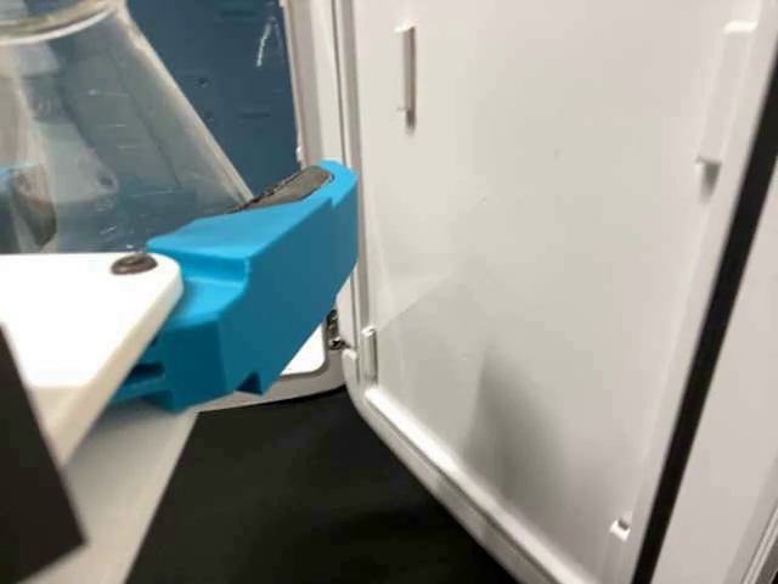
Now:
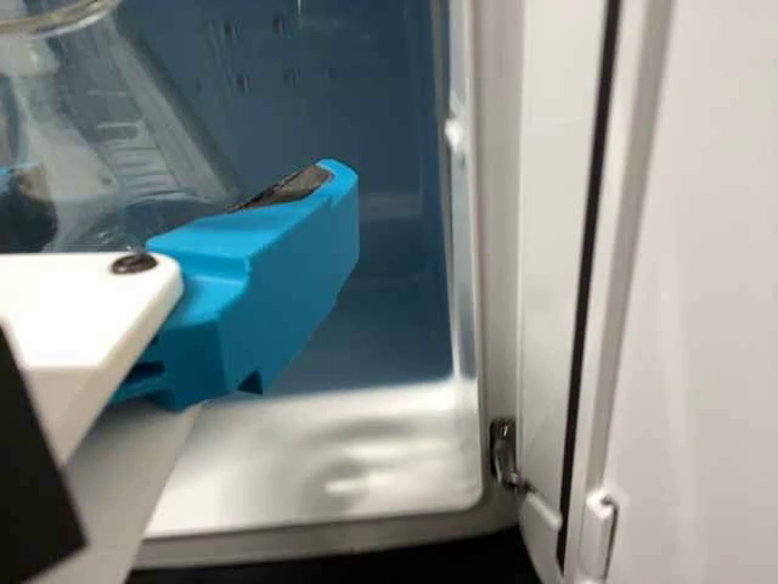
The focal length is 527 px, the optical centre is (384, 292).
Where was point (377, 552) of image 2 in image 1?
[261, 403]
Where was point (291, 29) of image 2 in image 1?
[211, 85]
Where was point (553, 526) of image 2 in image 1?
[353, 358]
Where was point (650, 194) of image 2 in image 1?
[363, 172]
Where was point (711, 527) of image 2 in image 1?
[399, 318]
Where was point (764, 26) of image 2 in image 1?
[377, 110]
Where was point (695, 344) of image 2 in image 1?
[383, 234]
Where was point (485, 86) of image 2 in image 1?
[307, 127]
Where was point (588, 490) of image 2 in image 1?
[363, 327]
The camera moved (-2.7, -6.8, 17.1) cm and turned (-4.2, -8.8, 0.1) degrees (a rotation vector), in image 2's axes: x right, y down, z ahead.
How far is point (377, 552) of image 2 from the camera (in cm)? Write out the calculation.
Match in image 1: (261, 403)
Lens distortion: small
Without the rotation = (261, 403) rotated by (4.2, 8.8, -0.1) degrees = (345, 361)
Disparity in y = 361 - 552 = -191 px
Pixels from centre = 361 - 292 = 69 px
Depth = (focal length · move down - pixels from centre · move ahead) / disparity = (527 · (-6.8) - 69 · 17.1) / (-191) = (-3583.6 - 1179.9) / (-191) = -4763.5 / (-191) = 24.9 cm
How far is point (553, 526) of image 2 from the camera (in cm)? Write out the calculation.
Match in image 1: (353, 358)
Lens distortion: small
Without the rotation = (353, 358) rotated by (4.2, 8.8, -0.1) degrees = (434, 319)
Disparity in y = 319 - 526 = -207 px
Pixels from centre = 319 - 292 = 27 px
Depth = (focal length · move down - pixels from centre · move ahead) / disparity = (527 · (-6.8) - 27 · 17.1) / (-207) = (-3583.6 - 461.7) / (-207) = -4045.3 / (-207) = 19.5 cm
